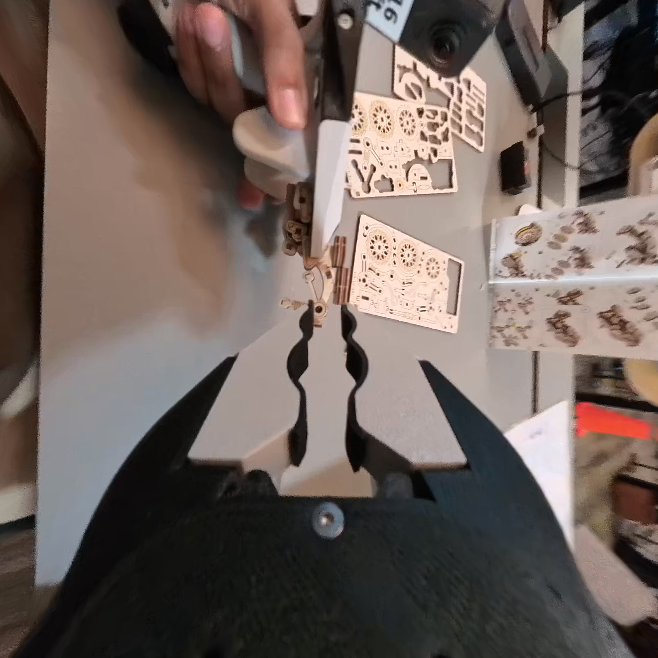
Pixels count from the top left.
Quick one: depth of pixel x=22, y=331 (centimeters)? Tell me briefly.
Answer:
From the viewpoint of this photo, pixel x=22, y=331 is 14.9 centimeters away.
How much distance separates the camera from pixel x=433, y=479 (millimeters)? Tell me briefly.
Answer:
The camera sees pixel x=433, y=479 at a depth of 60 millimeters.
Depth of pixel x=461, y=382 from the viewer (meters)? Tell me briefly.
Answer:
Pixel x=461, y=382 is at a depth of 0.349 meters.
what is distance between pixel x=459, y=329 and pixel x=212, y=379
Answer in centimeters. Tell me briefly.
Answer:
Taking depth into account, pixel x=459, y=329 and pixel x=212, y=379 are 32.8 centimeters apart.
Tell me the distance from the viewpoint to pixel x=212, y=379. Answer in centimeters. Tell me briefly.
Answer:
The z-distance from the camera to pixel x=212, y=379 is 8.6 centimeters.
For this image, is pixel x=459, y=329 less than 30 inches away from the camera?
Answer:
yes
